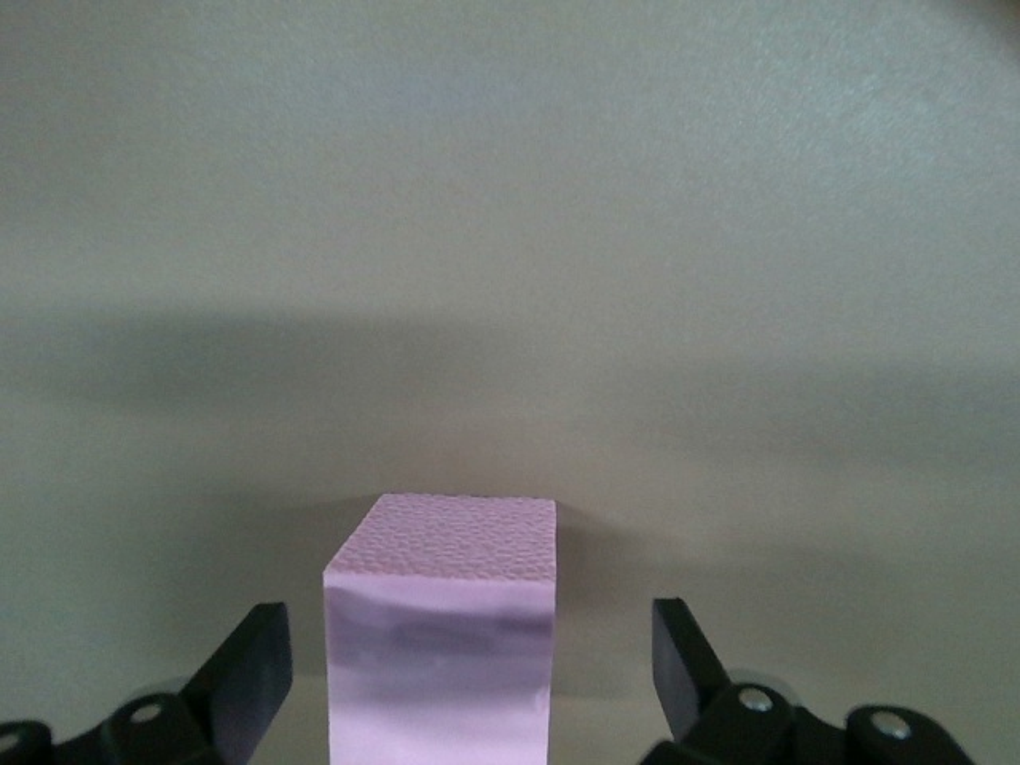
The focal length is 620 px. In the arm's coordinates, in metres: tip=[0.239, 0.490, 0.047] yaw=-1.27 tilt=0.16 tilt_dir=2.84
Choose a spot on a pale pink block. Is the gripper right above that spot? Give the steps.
Pale pink block: at (440, 588)
Spot straight below the gripper: (473, 609)
Gap right in the image ≈ -0.005 m
Gap up in the image ≈ 0.014 m
Image right, in the arm's axes = (cos(yaw), sin(yaw)) = (cos(-1.27), sin(-1.27)) = (0.296, -0.955)
Image up, in the arm's axes = (-sin(yaw), cos(yaw)) = (0.955, 0.296)
Move = gap right × image right + gap up × image up = -0.005 × (0.296, -0.955) + 0.014 × (0.955, 0.296) = (0.012, 0.009) m
New position = tip + move = (0.239, 0.490) + (0.012, 0.009) = (0.251, 0.499) m
Distance to move = √(0.012² + 0.009²) = 0.015 m
Lined up (within 0.02 m)? 0.015 < 0.02, so yes
